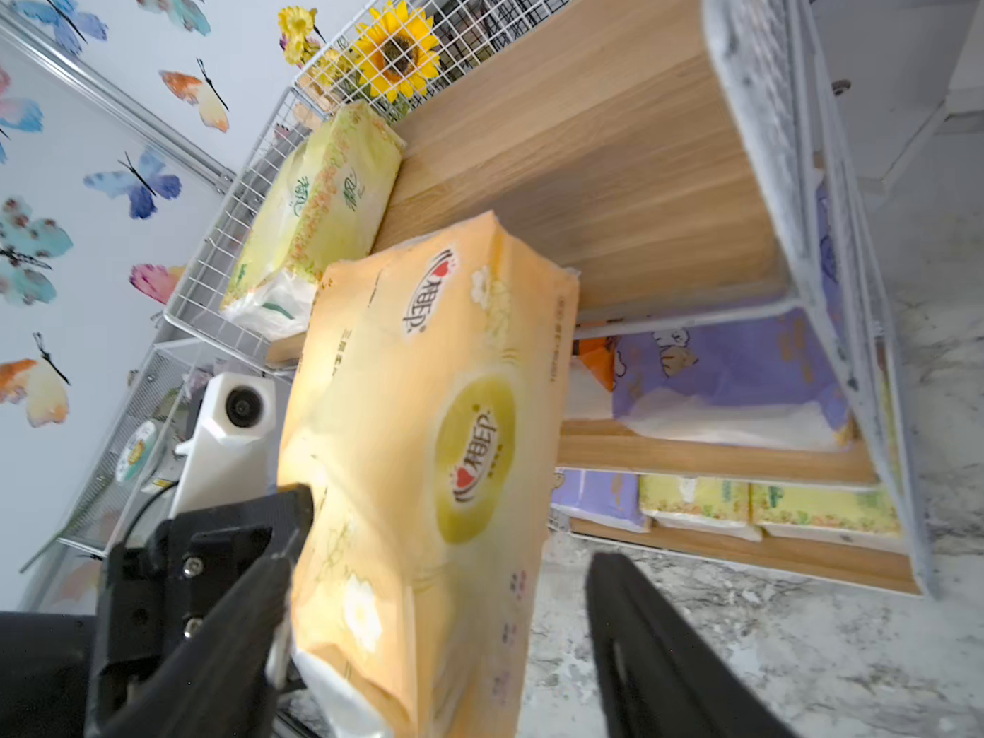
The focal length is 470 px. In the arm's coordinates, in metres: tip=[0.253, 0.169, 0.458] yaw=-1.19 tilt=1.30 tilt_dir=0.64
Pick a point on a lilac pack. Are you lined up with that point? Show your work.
Lilac pack: pixel (597, 493)
Going straight down, the gripper lands at: (540, 624)
Gap right in the image: about -0.119 m, after correcting for the viewing angle (in raw pixels, the point is right of the landing spot)
Gap up in the image: about 0.173 m
Image right, in the arm's axes = (cos(yaw), sin(yaw)) = (cos(-1.19), sin(-1.19)) = (0.372, -0.928)
Image up, in the arm's axes = (-sin(yaw), cos(yaw)) = (0.928, 0.372)
Move = gap right * image right + gap up * image up = -0.119 * (0.372, -0.928) + 0.173 * (0.928, 0.372) = (0.116, 0.175) m
New position = tip + move = (0.253, 0.169) + (0.116, 0.175) = (0.369, 0.344) m
Length of the move = sqrt(0.116^2 + 0.175^2) = 0.210 m
Lined up (within 0.02 m)? 0.210 >= 0.02, so no
